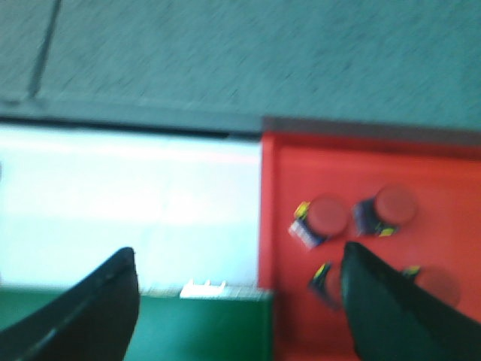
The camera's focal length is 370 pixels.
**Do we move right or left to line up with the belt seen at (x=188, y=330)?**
Left!

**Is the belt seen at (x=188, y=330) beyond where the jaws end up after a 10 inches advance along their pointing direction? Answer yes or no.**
No.

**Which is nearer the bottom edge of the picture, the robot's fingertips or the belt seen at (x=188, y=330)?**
The belt seen at (x=188, y=330).

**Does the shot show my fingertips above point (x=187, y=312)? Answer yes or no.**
Yes.

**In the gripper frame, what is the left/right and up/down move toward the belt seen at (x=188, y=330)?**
Left: 1.7 inches / down: 6.1 inches.

